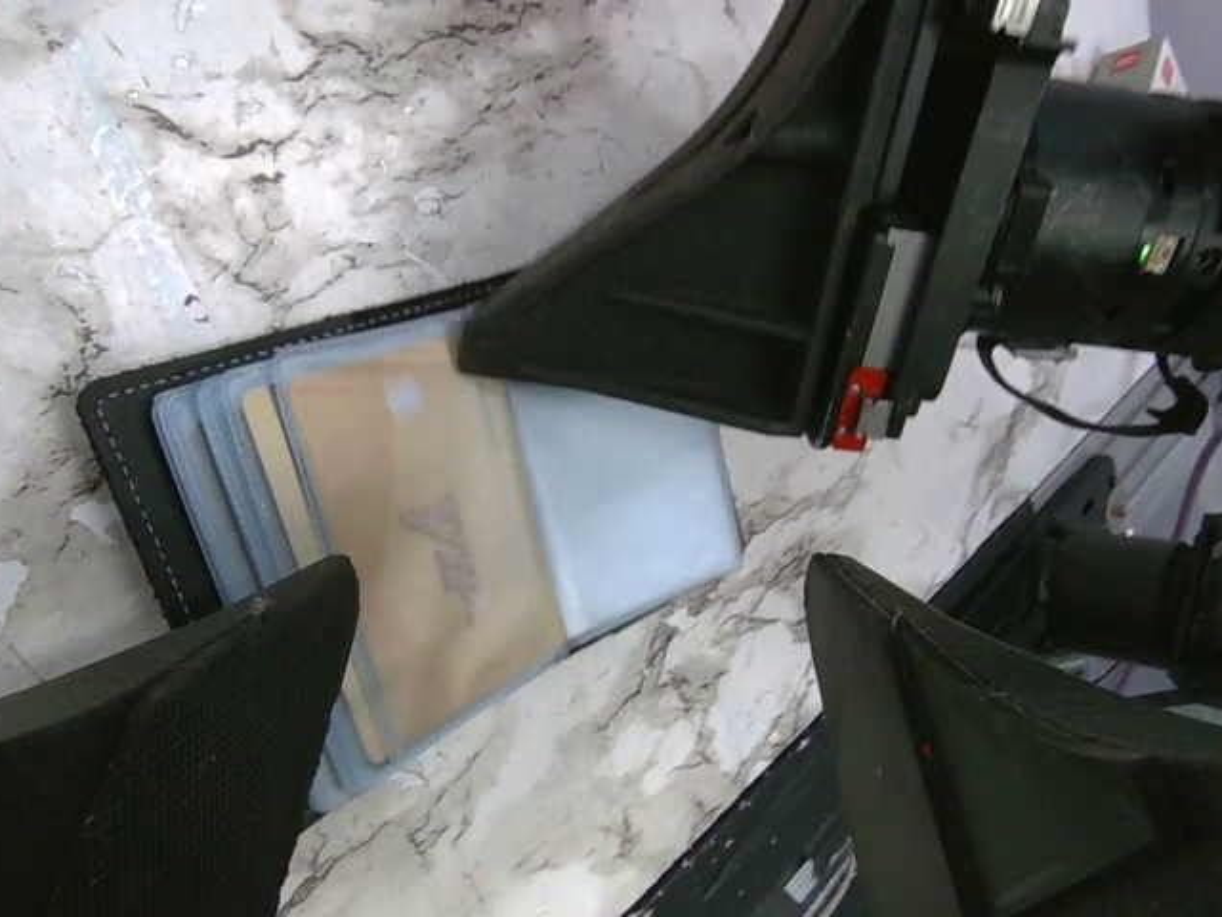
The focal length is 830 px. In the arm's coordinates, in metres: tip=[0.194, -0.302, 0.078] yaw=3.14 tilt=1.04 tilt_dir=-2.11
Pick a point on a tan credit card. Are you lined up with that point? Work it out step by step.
Tan credit card: pixel (401, 425)
Spot straight below the gripper: (427, 543)
Offset right in the image ≈ -0.006 m
Offset up in the image ≈ 0.027 m
Image right, in the arm's axes = (cos(yaw), sin(yaw)) = (cos(3.14), sin(3.14)) = (-1.000, 0.002)
Image up, in the arm's axes = (-sin(yaw), cos(yaw)) = (-0.002, -1.000)
Move = offset right × image right + offset up × image up = -0.006 × (-1.000, 0.002) + 0.027 × (-0.002, -1.000) = (0.006, -0.027) m
Goal = tip + move = (0.194, -0.302) + (0.006, -0.027) = (0.200, -0.329) m
Length of the move = √(0.006² + (-0.027)²) = 0.028 m
Lined up (within 0.02 m)? 0.028 ≥ 0.02, so no
